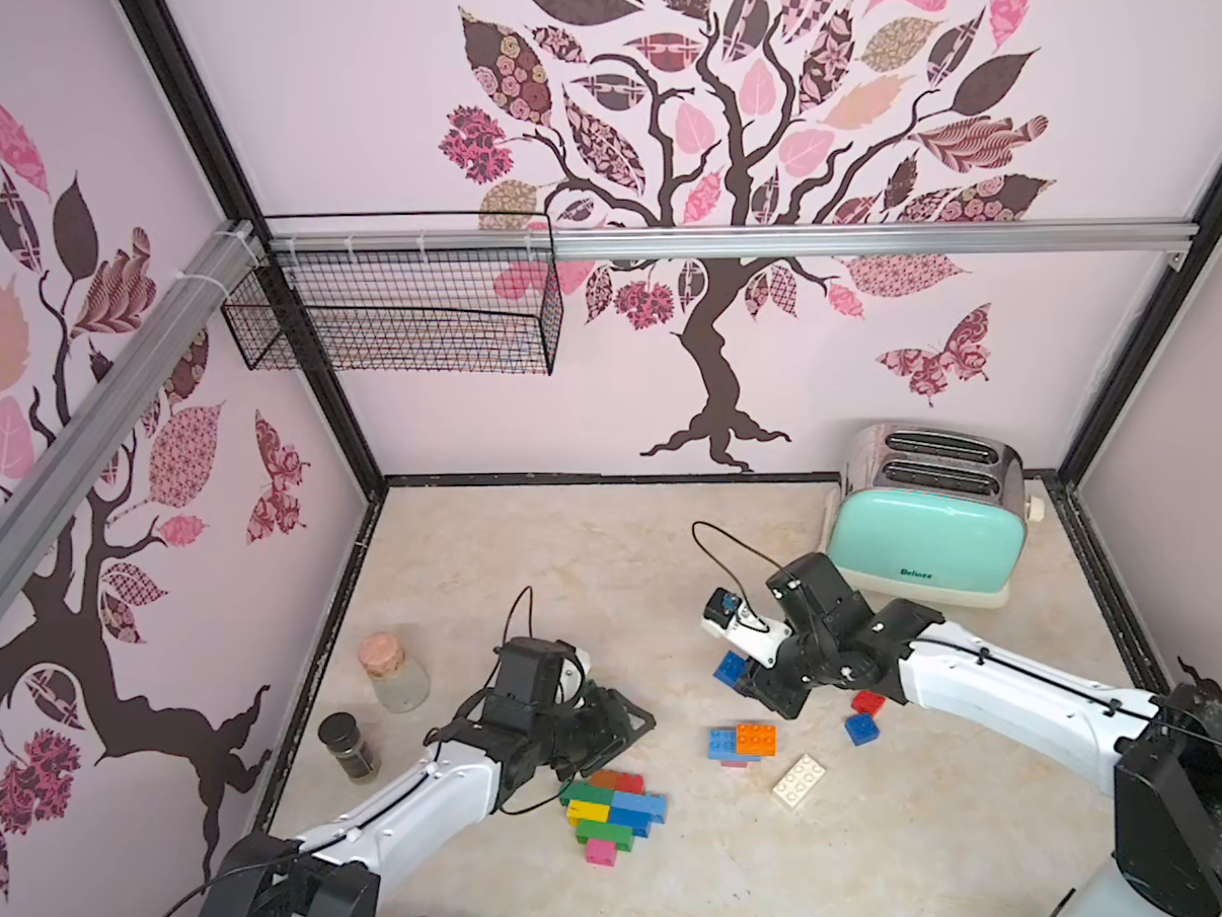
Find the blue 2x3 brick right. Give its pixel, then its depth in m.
(639, 823), 0.866 m
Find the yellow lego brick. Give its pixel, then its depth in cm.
(577, 812), 85.3 cm
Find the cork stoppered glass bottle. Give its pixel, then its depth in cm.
(399, 680), 91.7 cm
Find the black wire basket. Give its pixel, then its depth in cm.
(320, 295), 96.7 cm
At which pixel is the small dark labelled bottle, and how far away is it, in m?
(338, 731), 0.838 m
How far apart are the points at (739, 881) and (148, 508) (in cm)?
75.0
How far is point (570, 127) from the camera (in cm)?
85.5
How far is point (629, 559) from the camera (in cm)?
112.9
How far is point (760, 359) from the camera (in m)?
1.125
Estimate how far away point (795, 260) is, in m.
1.004
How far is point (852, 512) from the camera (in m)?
0.985
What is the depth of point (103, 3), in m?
0.712
